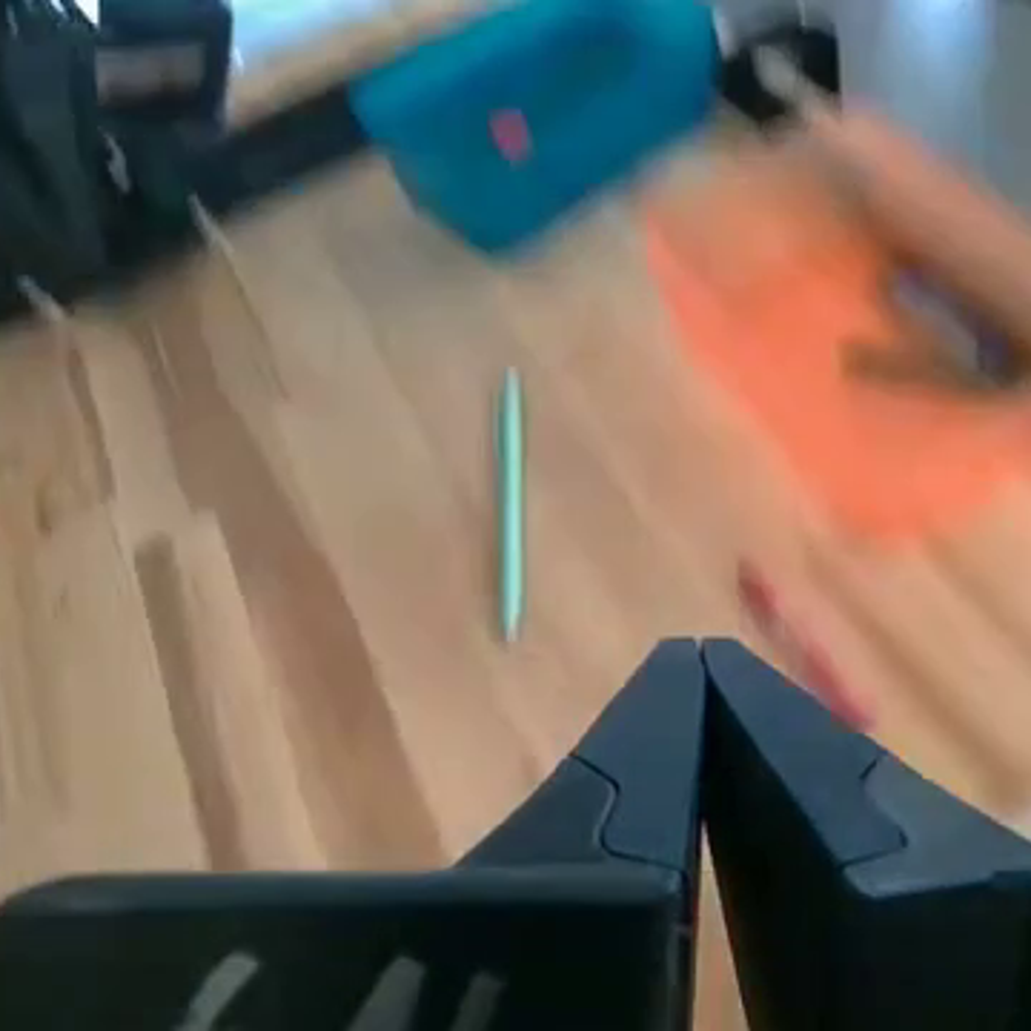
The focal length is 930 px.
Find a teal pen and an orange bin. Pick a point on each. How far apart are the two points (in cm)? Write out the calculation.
Teal pen: at (508, 388), depth ≈ 46.7 cm
Orange bin: at (834, 213), depth ≈ 47.9 cm
Difference across the image ≈ 19.0 cm
Depth difference = 47.9 - 46.7 = 1.2 cm
Straight-line distance = √(difference across the image² + depth difference²) = √(19.0² + 1.2²) = 19.0 cm
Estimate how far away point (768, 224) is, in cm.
46.6
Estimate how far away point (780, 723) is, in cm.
8.2
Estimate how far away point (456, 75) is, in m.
0.554
